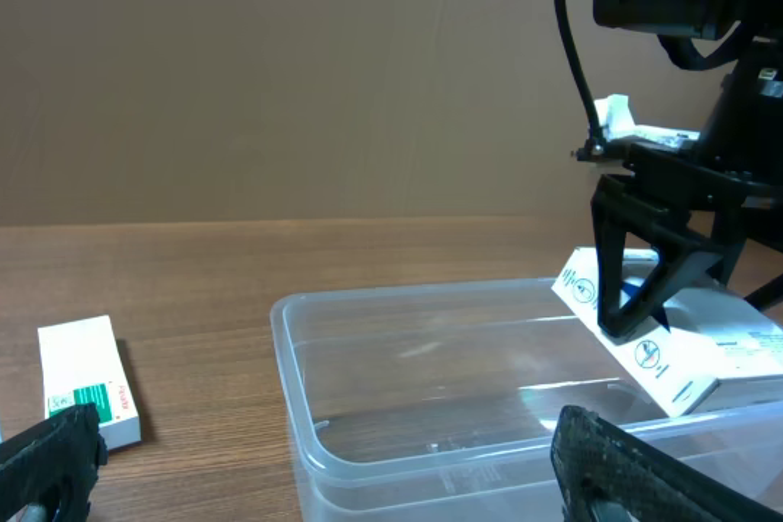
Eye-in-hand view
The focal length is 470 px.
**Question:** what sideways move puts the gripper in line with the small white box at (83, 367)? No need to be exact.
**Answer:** Left 17 cm.

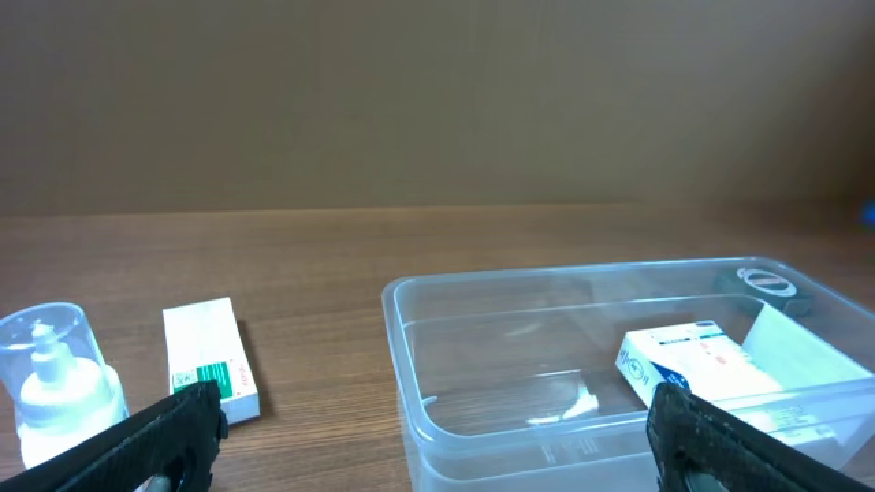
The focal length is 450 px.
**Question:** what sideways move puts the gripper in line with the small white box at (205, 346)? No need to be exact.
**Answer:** Left 17 cm.

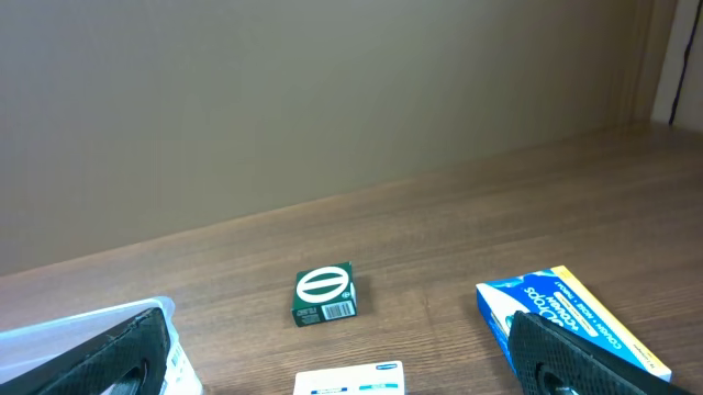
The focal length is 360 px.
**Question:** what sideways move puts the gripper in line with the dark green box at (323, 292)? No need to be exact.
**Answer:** Left 3 cm.

